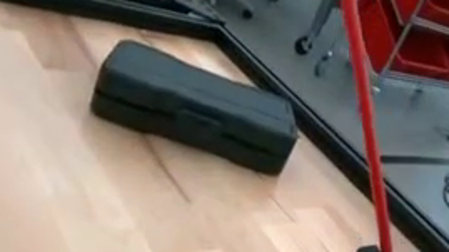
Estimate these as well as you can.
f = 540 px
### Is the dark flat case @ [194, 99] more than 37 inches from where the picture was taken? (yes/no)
no

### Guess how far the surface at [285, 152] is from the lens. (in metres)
0.443 metres or so.

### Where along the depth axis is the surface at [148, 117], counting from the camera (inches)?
That's 17.1 inches.

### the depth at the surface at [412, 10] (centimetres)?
Around 287.6 centimetres.

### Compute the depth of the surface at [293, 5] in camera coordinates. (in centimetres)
The surface at [293, 5] sits about 443.8 centimetres away.

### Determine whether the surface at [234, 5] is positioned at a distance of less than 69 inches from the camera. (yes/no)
no

